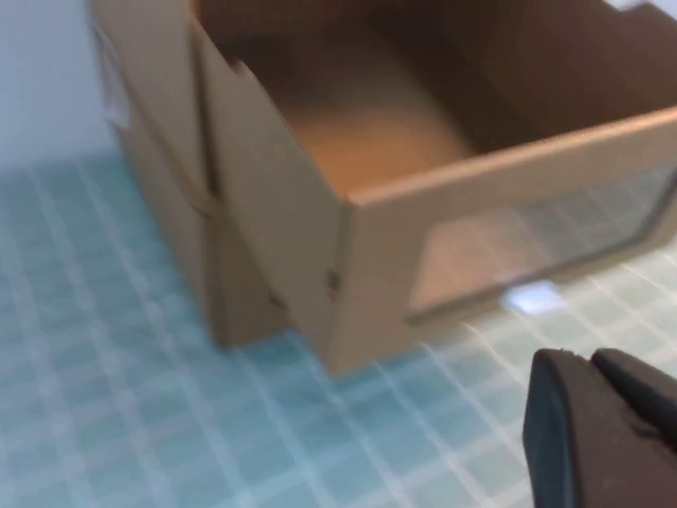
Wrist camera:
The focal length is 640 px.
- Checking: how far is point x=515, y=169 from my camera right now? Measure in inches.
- 10.6 inches
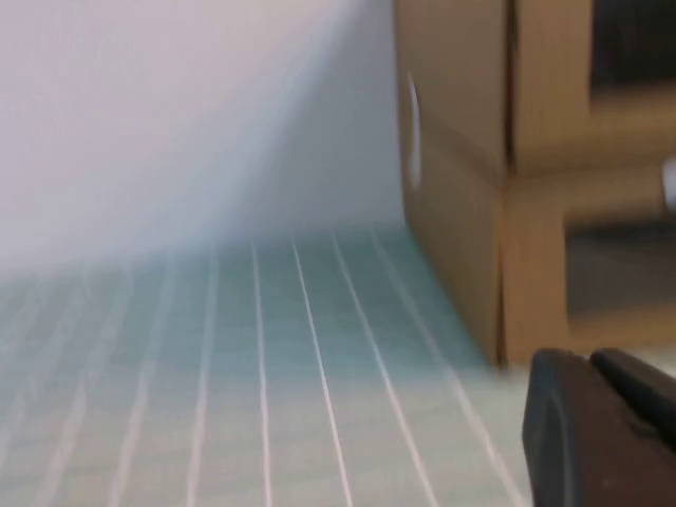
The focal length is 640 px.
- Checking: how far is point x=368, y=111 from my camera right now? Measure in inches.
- 26.4 inches
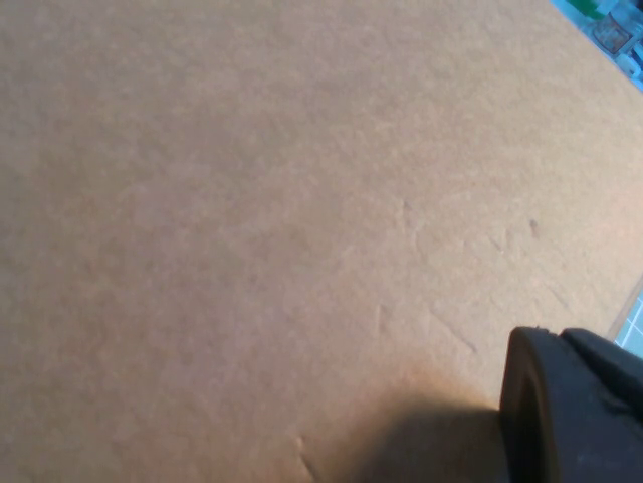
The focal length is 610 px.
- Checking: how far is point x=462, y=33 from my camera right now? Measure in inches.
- 8.1 inches
